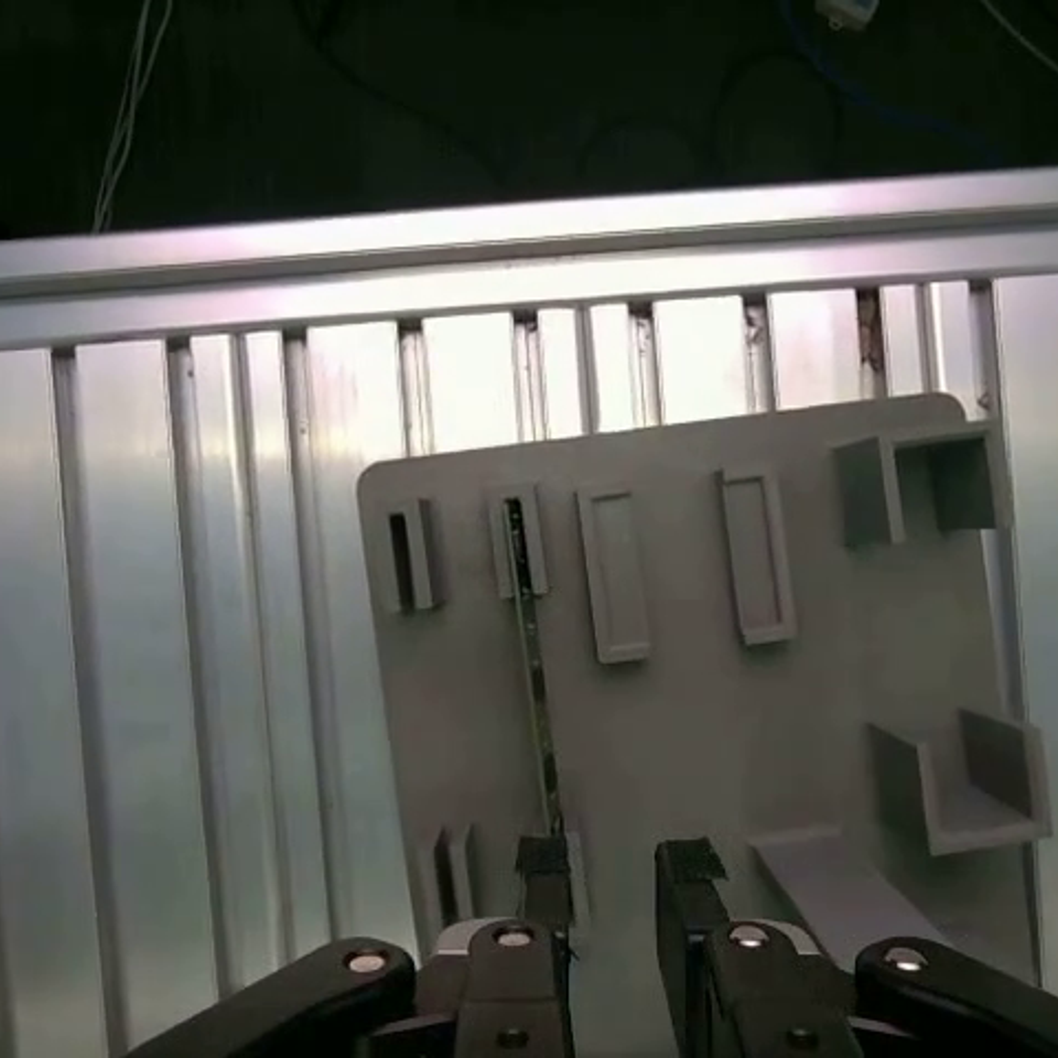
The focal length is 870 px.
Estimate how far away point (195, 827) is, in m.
0.298
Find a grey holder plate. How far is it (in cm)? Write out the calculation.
Location: (765, 618)
Edge pixels: (397, 774), (996, 697)
Apparent size = sqrt((996 - 397)^2 + (774 - 697)^2) = 604 px
Physical size ≈ 20.5 cm
Depth = focal length * physical size / apparent size = 870 * 20.5 / 604 = 29.5 cm
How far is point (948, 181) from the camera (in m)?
0.303
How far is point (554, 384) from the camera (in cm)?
30.1
